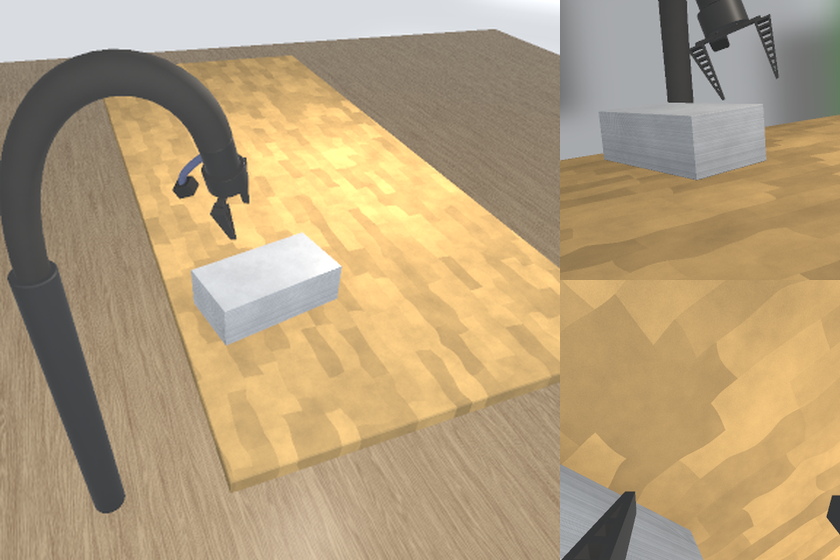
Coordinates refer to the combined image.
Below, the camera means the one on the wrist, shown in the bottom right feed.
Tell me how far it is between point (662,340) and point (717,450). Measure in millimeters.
105
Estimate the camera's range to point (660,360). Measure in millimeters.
169
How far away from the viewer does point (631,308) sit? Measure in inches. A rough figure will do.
6
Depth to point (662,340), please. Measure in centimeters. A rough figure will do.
17
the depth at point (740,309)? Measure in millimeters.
179
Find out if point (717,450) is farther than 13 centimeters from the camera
Yes
